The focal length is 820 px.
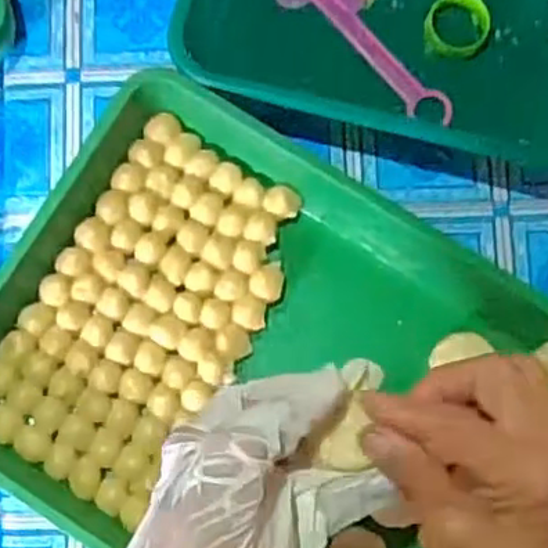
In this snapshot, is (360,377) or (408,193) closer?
(360,377)

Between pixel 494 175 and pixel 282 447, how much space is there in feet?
0.959

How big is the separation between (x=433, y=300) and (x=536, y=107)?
0.153 m

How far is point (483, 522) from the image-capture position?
0.322m

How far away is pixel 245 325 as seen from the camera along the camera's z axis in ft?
1.735

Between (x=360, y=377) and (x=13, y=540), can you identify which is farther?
(x=13, y=540)

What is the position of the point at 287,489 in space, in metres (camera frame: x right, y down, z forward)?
(0.006, 0.100, 0.373)

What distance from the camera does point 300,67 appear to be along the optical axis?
571 millimetres

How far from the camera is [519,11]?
593 millimetres

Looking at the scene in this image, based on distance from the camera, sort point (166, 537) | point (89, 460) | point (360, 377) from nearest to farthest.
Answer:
point (166, 537) < point (360, 377) < point (89, 460)

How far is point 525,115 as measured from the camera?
58.2cm

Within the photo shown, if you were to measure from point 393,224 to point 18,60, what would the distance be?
0.279 m

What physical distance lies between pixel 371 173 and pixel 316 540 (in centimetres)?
27.5

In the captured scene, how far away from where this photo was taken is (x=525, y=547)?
316mm

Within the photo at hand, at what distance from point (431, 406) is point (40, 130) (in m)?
0.337

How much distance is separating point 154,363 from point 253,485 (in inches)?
7.75

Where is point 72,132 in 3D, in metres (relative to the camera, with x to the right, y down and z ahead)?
(-0.138, -0.097, 0.562)

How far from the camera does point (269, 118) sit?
22.23 inches

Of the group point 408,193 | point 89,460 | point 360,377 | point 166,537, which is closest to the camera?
point 166,537

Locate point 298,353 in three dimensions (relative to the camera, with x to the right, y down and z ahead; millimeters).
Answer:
(16, 52, 536)

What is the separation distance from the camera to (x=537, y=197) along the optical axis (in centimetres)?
57.2

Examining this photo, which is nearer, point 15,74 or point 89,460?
point 89,460

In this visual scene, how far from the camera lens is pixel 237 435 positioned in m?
0.341
